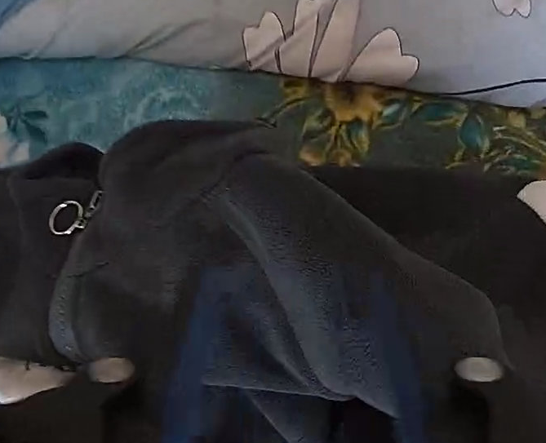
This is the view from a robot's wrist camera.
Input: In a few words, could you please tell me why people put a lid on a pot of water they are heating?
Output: To make it boil faster
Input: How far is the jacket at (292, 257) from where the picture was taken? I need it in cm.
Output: 16.3 centimetres.
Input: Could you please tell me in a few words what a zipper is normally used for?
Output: Fastening clothes or bags
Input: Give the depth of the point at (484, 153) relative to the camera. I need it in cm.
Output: 30.5 centimetres.
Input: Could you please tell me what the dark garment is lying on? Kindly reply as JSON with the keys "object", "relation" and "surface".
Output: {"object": "dark garment", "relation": "on", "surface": "floral-patterned fabric"}
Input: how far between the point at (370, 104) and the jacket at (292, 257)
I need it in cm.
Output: 19.9 centimetres.
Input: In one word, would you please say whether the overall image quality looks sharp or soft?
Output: Soft
